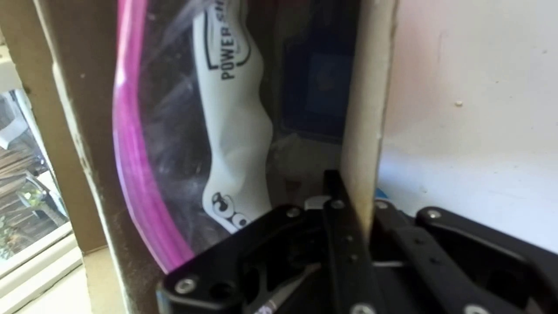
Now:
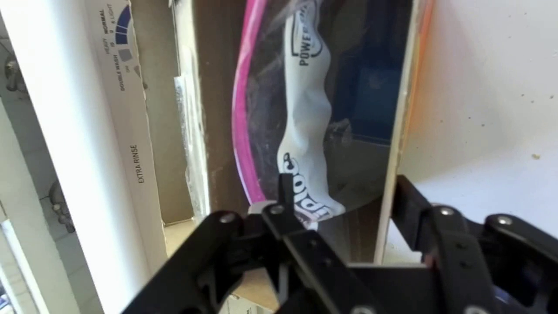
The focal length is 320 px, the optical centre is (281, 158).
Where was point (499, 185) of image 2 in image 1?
out of view
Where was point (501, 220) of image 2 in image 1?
on the gripper
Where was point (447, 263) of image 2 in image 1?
on the gripper
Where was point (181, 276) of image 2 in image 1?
on the gripper
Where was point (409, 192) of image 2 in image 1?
on the gripper
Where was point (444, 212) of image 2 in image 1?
on the gripper
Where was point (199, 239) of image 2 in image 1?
on the gripper
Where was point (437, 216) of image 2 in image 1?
on the gripper
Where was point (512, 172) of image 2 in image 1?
out of view
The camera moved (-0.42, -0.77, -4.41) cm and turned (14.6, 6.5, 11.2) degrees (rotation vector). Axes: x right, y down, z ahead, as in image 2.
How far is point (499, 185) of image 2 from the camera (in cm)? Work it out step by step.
Match in image 1: out of view, so can't triangulate
Depth by eye ≈ 32.8 cm
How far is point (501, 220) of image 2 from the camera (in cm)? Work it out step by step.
Match in image 1: it moves with the camera, so can't triangulate
Depth by eye ≈ 11.5 cm
